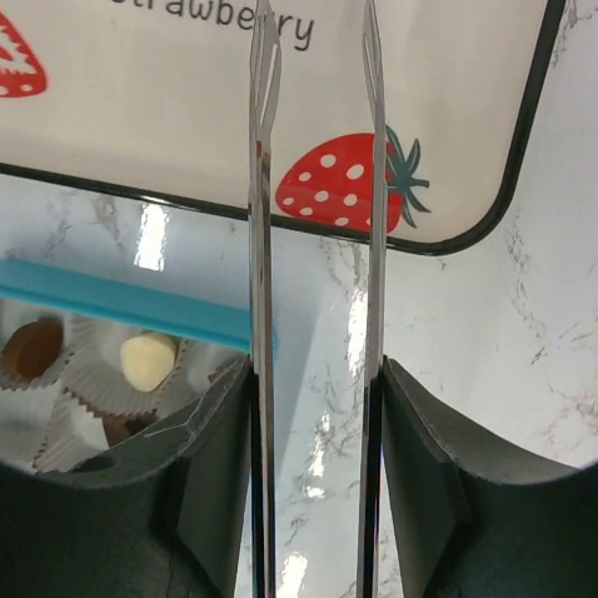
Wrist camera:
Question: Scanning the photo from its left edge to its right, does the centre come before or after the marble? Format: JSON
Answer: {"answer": "before"}

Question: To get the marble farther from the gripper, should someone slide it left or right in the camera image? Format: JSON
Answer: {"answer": "right"}

